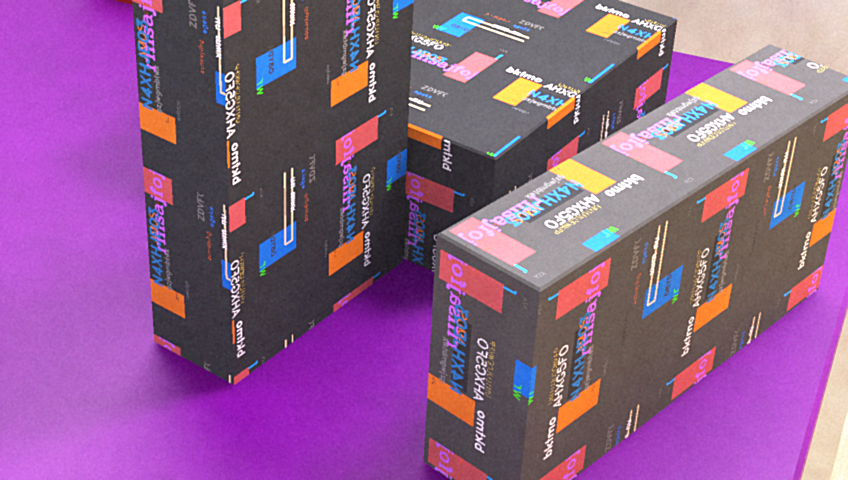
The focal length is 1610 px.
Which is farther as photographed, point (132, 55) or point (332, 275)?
point (132, 55)

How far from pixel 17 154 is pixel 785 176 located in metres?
0.32

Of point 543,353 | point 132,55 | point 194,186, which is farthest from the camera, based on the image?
point 132,55

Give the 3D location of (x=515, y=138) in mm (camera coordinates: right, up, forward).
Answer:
(33, 37, 581)

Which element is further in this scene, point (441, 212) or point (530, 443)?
point (441, 212)

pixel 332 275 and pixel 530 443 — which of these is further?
pixel 332 275

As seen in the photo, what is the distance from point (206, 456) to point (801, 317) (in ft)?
0.75

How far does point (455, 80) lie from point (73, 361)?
178 mm

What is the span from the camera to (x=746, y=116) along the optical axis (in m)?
0.54

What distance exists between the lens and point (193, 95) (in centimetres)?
49.7

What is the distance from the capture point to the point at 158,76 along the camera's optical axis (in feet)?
1.65

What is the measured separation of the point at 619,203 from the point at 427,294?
0.13 meters

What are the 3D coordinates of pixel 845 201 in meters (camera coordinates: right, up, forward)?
(0.175, 0.016, 0.669)

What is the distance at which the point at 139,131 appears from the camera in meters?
0.69

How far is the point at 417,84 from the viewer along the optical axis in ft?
2.00

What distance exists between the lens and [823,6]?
2.547 feet

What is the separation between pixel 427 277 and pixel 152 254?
113mm

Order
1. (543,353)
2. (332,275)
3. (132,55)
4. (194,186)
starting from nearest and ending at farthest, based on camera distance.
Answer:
(543,353)
(194,186)
(332,275)
(132,55)

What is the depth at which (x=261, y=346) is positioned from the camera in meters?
0.56

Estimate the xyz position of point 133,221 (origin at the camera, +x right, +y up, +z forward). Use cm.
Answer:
(-11.4, 0.7, 63.3)

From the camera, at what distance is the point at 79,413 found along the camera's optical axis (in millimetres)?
538

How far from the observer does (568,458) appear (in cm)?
51.2

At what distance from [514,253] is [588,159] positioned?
0.06m
